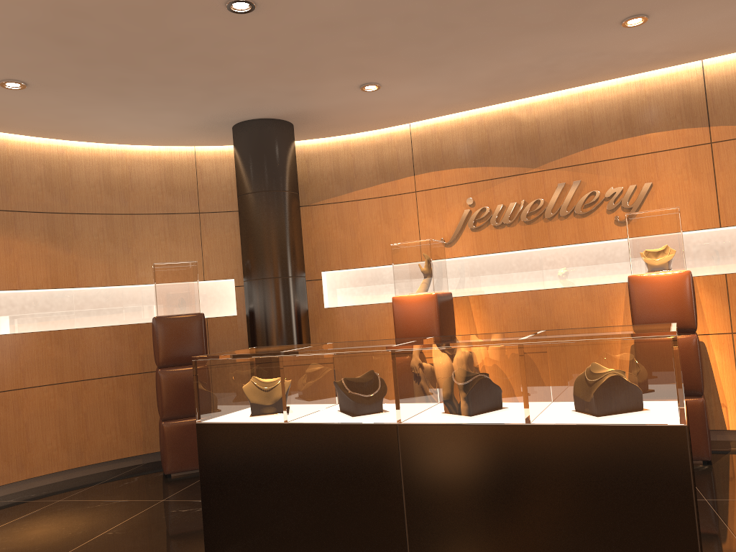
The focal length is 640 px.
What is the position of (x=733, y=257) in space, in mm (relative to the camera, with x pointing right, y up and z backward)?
(3153, 158, -5498)

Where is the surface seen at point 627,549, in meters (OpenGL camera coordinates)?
(1.06, -1.12, -2.61)

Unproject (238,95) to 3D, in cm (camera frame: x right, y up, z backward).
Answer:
(-110, 154, -543)

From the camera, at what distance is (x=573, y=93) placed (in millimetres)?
6087

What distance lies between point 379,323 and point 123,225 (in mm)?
2883

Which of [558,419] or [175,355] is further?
[175,355]

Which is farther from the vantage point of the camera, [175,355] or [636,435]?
[175,355]

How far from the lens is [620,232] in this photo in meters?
5.89

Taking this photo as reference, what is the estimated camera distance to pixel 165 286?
6.02m

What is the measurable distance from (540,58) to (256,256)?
3060mm

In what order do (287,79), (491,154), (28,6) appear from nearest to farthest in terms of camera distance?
(28,6) < (287,79) < (491,154)

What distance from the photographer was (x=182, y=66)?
4721 millimetres

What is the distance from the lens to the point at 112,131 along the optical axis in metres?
6.13

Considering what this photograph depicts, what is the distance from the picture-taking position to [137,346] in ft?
21.7

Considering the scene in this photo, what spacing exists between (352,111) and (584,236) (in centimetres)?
252

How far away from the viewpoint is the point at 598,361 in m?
2.67

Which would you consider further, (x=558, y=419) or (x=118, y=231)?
(x=118, y=231)

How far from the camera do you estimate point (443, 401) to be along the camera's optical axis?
2.97m

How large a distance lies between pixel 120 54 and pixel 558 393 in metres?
3.67

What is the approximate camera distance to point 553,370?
2754mm

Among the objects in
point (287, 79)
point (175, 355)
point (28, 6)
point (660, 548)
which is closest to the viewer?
point (660, 548)

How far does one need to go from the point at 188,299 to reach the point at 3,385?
180 cm

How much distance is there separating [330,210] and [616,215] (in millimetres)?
2965
